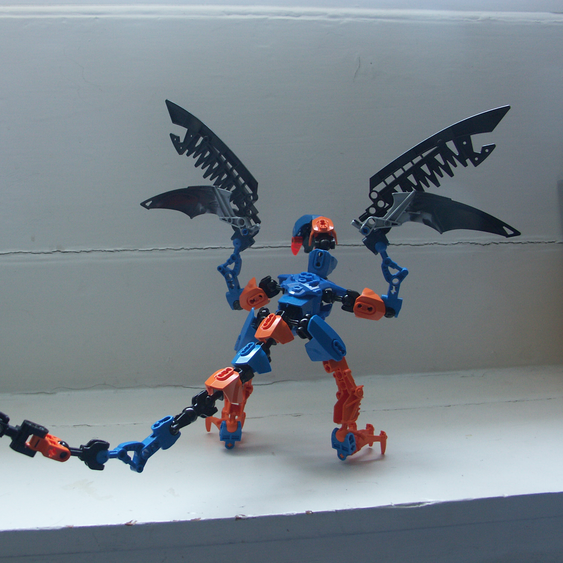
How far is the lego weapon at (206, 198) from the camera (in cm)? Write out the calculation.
Edge pixels: (166, 100), (239, 309)
Real span ≈ 18.1 cm
Span in pixels = √((239 − 166)² + (309 − 100)²) = 221 px
Focal length ≈ 630 px
Depth = focal length × real span / span in pixels = 630 × 18.1 / 221 = 51.6 cm
